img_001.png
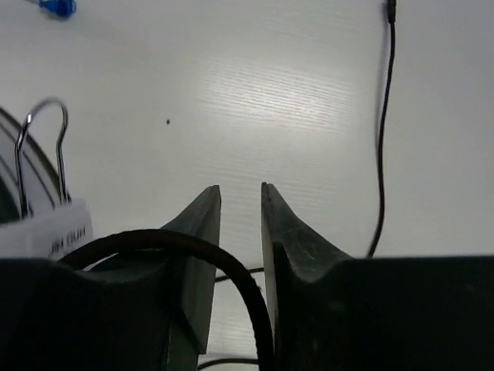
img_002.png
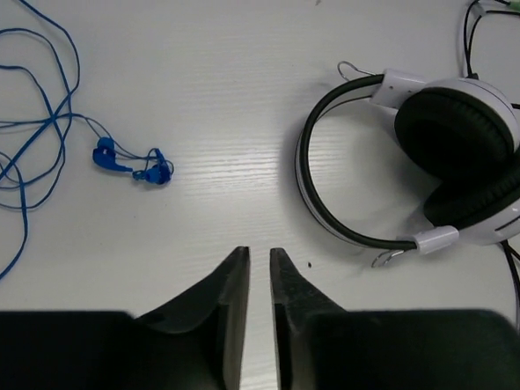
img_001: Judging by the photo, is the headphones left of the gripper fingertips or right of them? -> left
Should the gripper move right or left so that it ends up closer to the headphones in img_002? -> right
